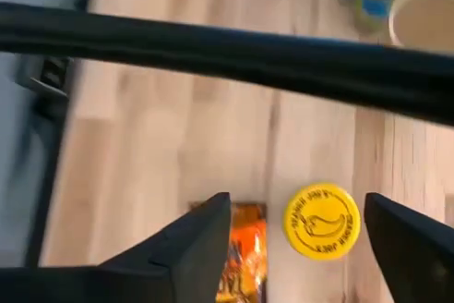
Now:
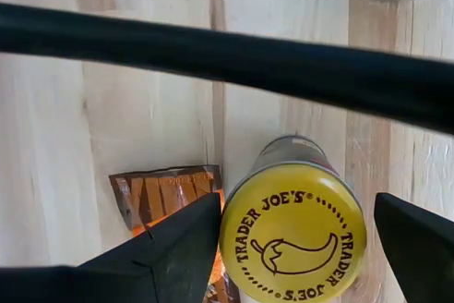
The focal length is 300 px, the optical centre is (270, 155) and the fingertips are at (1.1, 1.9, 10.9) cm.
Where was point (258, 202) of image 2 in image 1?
[305, 194]
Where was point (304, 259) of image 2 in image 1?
[327, 227]
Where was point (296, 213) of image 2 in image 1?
[324, 202]
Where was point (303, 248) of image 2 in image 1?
[326, 221]
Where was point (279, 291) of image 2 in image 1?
[312, 245]
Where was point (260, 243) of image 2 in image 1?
[304, 217]
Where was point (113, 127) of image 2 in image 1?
[197, 170]
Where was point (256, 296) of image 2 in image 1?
[299, 249]
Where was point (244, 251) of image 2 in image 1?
[295, 221]
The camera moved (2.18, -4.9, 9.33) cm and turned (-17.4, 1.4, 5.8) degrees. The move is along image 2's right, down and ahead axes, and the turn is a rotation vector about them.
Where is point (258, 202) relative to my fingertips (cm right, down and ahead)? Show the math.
In image 1: (305, 194)
Lens distortion: small
Without the rotation = (305, 194) rotated by (17.4, -1.4, -5.8) degrees = (297, 99)
Shift in y = 99 - 202 = -103 px
Pixels from centre = 99 - 155 = -56 px
Depth = (focal length * move down - pixels from centre * move ahead) / shift = (300 * (-4.9) - (-56) * 9.33) / (-103) = (-1470 - (-522.48)) / (-103) = -947.52 / (-103) = 9.2 cm
Right of the camera = (x - centre x) * depth / focal length = (258 - 270) * 9.2 / 300 = -0.4 cm
Down from the camera = (y - centre y) * depth / focal length = (202 - 155) * 9.2 / 300 = 1.4 cm
Offset = (right, down, depth) - fingertips = (-0.4, 1.4, 9.2) - (1.1, 1.9, 10.9) = (-1.5, -0.5, -1.7) cm
Would closing now pinch that exact spot? yes
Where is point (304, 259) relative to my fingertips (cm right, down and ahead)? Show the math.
In image 1: (327, 227)
Lens distortion: small
Without the rotation = (327, 227) rotated by (17.4, -1.4, -5.8) degrees = (320, 129)
Shift in y = 129 - 259 = -130 px
Pixels from centre = 129 - 155 = -26 px
Depth = (focal length * move down - pixels from centre * move ahead) / shift = (300 * (-4.9) - (-26) * 9.33) / (-130) = (-1470 - (-242.58)) / (-130) = -1227.42 / (-130) = 9.4 cm
Right of the camera = (x - centre x) * depth / focal length = (304 - 270) * 9.4 / 300 = 1.1 cm
Down from the camera = (y - centre y) * depth / focal length = (259 - 155) * 9.4 / 300 = 3.3 cm
Offset = (right, down, depth) - fingertips = (1.1, 3.3, 9.4) - (1.1, 1.9, 10.9) = (0.0, 1.4, -1.5) cm
Would closing now pinch that exact spot? yes
